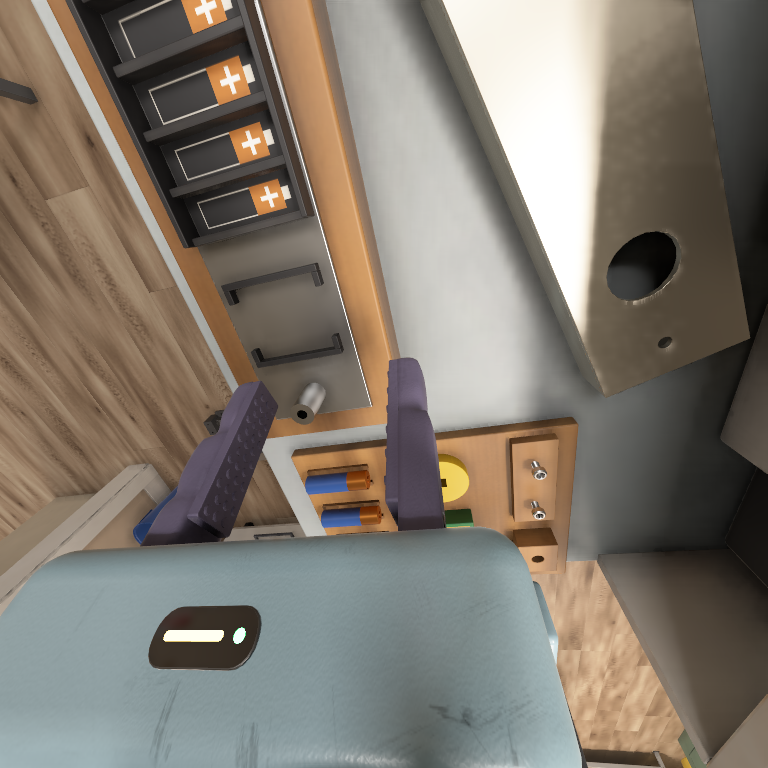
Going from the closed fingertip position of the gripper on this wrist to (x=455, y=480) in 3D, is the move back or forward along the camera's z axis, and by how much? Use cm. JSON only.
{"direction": "forward", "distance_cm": 10.6}

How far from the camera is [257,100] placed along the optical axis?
10.6 centimetres

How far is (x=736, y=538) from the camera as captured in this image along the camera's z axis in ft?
0.786

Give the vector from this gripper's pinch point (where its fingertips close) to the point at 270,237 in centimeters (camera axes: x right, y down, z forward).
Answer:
(-5.3, -6.1, 1.5)

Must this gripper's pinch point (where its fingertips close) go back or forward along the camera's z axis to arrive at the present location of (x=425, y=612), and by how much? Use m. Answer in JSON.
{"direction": "back", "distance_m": 0.074}

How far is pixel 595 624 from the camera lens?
1.864 m

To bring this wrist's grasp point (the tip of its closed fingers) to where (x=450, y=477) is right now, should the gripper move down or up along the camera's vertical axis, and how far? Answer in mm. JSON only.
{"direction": "down", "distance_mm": 72}

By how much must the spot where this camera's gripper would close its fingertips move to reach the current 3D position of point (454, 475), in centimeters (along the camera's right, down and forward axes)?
(4.9, 7.0, 10.4)

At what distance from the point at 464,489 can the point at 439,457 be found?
0.108ft

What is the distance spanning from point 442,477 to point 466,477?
0.017 meters

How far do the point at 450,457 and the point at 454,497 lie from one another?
3.5 cm

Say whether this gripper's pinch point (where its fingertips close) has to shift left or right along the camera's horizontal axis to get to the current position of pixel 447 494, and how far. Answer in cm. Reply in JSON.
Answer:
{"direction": "right", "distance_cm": 4.6}

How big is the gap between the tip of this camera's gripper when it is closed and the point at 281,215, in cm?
7.8

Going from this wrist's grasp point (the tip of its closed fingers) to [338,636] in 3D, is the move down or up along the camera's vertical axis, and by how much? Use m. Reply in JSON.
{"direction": "down", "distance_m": 0.041}

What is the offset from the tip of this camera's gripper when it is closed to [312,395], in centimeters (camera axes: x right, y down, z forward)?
(-3.9, 0.9, 3.8)

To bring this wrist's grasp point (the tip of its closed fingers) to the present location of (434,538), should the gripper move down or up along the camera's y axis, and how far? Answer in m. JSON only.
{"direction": "down", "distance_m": 0.030}

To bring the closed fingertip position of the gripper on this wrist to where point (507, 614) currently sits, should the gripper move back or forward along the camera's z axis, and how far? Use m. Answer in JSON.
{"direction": "back", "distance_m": 0.076}

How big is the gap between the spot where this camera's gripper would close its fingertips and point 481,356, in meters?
0.100

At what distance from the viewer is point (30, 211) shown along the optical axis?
3.299 ft

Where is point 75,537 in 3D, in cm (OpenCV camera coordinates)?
(-120.1, 59.7, 118.8)
